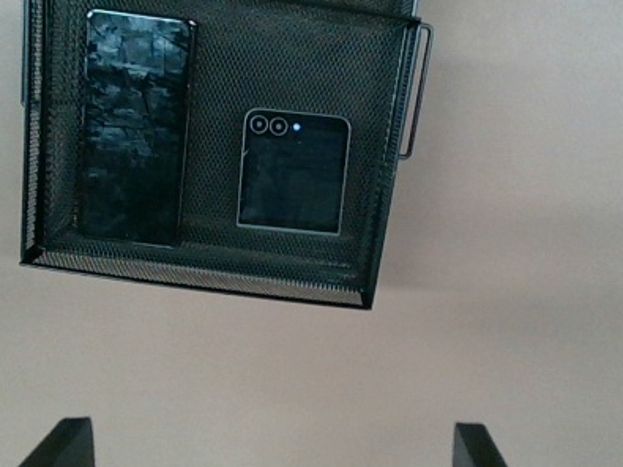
The distance between the lens and the point at (395, 56) is 40.2 cm.
The segment joining the point at (395, 56) and the point at (167, 30) has a length of 14.9 cm.
Looking at the point at (167, 30) and the point at (543, 10), what sits nearer the lens is the point at (167, 30).
The camera is separated from the point at (243, 376) by 60.8 cm.
The range from the camera to the point at (160, 177) is 41.6 cm.
The 3D distance between the point at (622, 240) and the point at (243, 376) comes to 38.6 cm.
